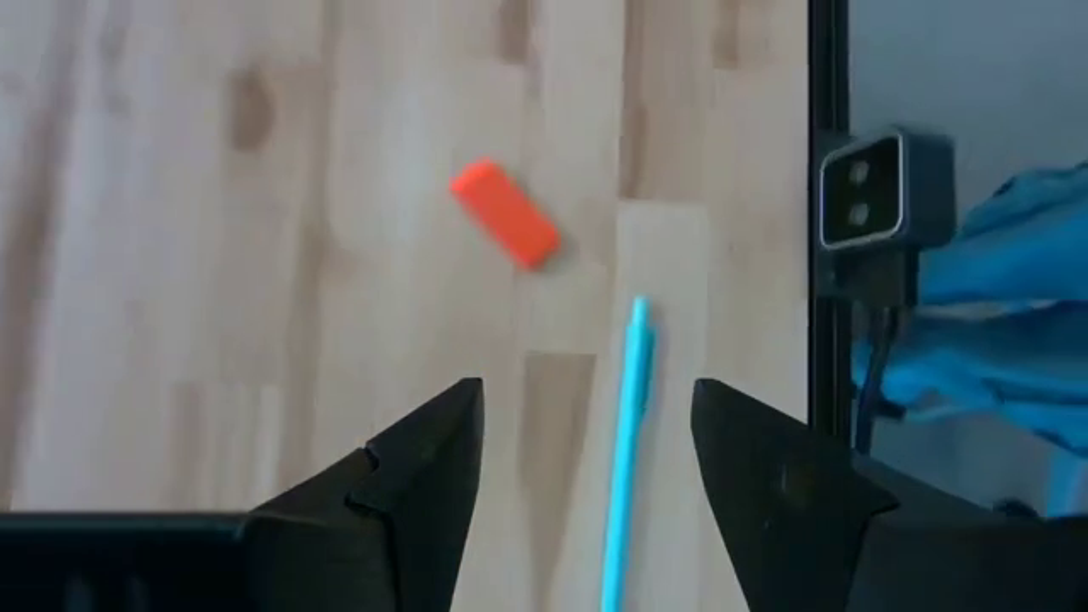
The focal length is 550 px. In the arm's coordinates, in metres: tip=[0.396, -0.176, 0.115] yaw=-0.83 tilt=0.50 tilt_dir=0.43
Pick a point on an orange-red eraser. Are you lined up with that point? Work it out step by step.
Orange-red eraser: at (507, 215)
Where the gripper would land: (522, 394)
Offset right in the picture ≈ -0.007 m
Offset up in the picture ≈ 0.075 m
Picture right, in the arm's axes = (cos(yaw), sin(yaw)) = (cos(-0.83), sin(-0.83)) = (0.675, -0.738)
Picture up, in the arm's axes = (-sin(yaw), cos(yaw)) = (0.738, 0.675)
Move = offset right × picture right + offset up × picture up = -0.007 × (0.675, -0.738) + 0.075 × (0.738, 0.675) = (0.051, 0.056) m
New position = tip + move = (0.396, -0.176) + (0.051, 0.056) = (0.447, -0.120) m
Distance to move = √(0.051² + 0.056²) = 0.076 m
Lined up (within 0.02 m)? 0.076 ≥ 0.02, so no
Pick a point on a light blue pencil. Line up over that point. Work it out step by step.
Light blue pencil: at (628, 424)
Where the gripper would land: (522, 394)
Offset right in the picture ≈ 0.046 m
Offset up in the picture ≈ -0.012 m
Picture right, in the arm's axes = (cos(yaw), sin(yaw)) = (cos(-0.83), sin(-0.83)) = (0.675, -0.738)
Picture up, in the arm's axes = (-sin(yaw), cos(yaw)) = (0.738, 0.675)
Move = offset right × picture right + offset up × picture up = 0.046 × (0.675, -0.738) + (-0.012) × (0.738, 0.675) = (0.022, -0.042) m
New position = tip + move = (0.396, -0.176) + (0.022, -0.042) = (0.418, -0.218) m
Distance to move = √(0.022² + (-0.042)²) = 0.047 m
Lined up before the move (within 0.02 m)? 0.047 ≥ 0.02, so no
